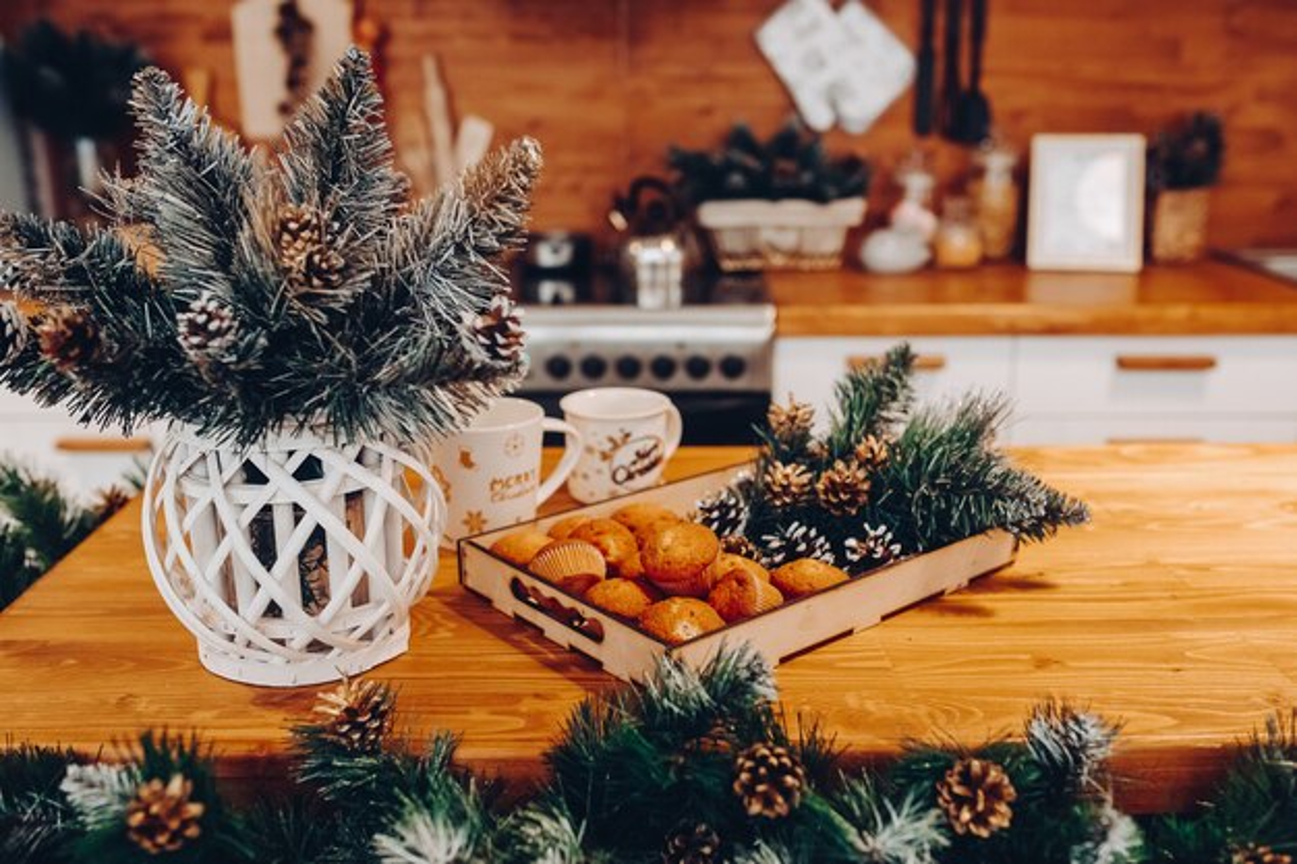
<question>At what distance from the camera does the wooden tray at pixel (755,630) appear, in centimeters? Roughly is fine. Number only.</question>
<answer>130</answer>
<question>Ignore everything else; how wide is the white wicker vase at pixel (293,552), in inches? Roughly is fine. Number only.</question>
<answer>8</answer>
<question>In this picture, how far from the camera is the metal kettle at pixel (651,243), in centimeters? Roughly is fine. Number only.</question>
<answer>271</answer>
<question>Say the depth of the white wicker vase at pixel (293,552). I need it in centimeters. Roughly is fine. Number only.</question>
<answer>126</answer>
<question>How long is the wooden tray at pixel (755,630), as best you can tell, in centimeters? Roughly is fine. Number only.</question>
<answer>41</answer>
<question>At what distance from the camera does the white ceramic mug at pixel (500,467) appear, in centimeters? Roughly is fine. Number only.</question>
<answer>151</answer>
